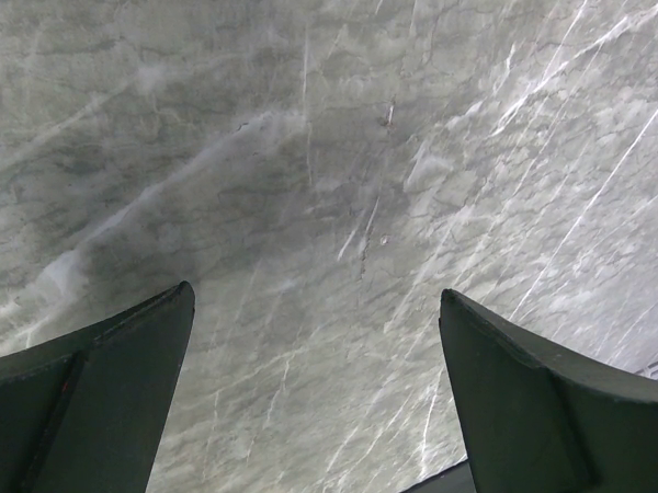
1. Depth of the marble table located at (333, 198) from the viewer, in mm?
165 millimeters.
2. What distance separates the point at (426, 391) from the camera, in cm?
28.0 centimeters.
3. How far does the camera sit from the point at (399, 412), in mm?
279 millimeters.
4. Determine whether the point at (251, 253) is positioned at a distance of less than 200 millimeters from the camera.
Yep.
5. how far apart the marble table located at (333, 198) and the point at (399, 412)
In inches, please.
6.9 inches.
